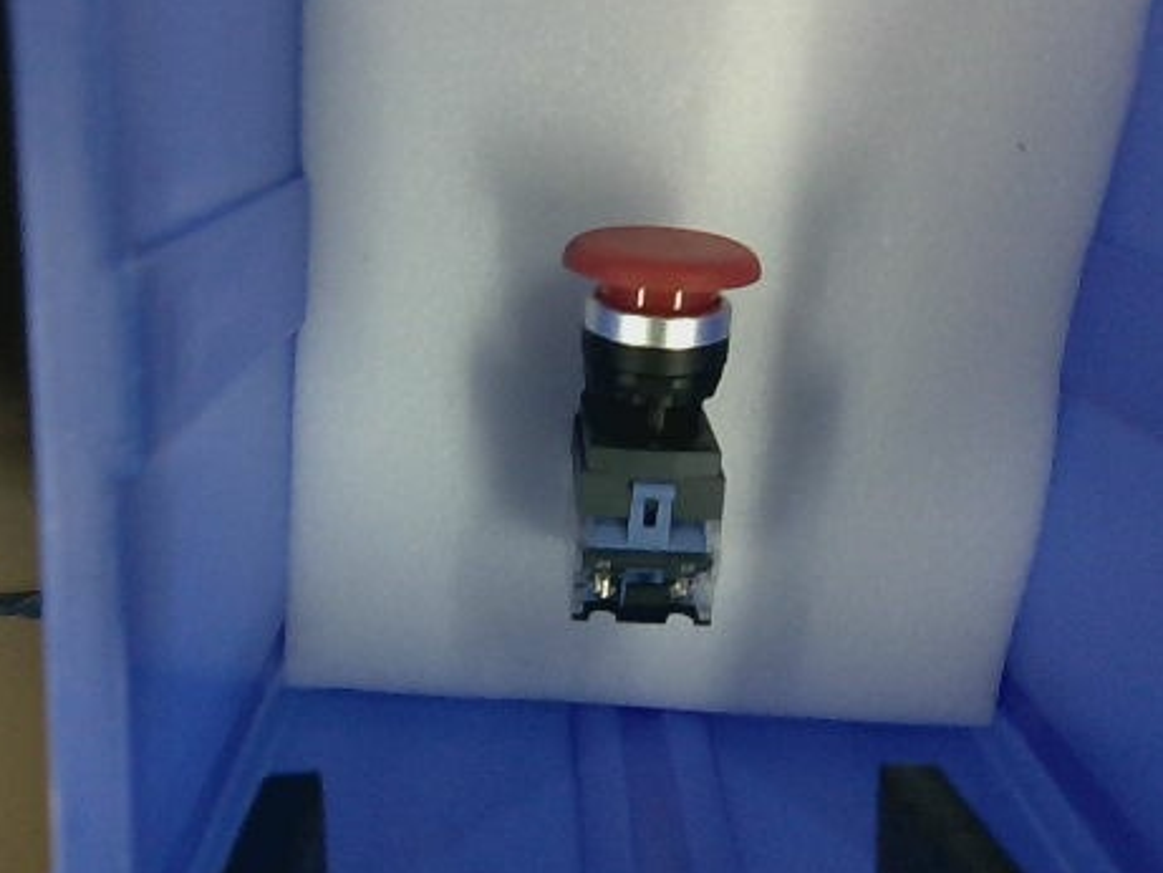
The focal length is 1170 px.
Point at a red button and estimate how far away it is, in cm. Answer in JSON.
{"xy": [652, 268], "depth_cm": 22.5}
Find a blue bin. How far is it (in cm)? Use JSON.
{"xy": [523, 849], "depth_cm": 24.5}
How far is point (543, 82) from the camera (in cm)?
25.7
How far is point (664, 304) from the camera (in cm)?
23.0
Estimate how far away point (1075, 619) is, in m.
0.26
